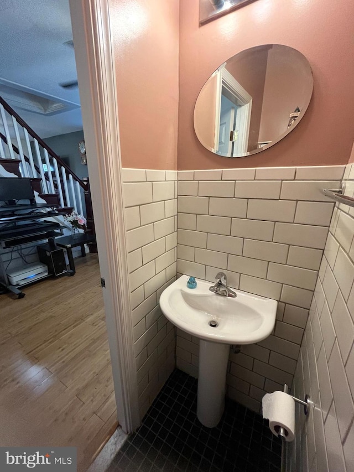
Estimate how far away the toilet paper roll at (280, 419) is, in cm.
61.4
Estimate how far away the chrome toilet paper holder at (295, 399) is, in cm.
67.8
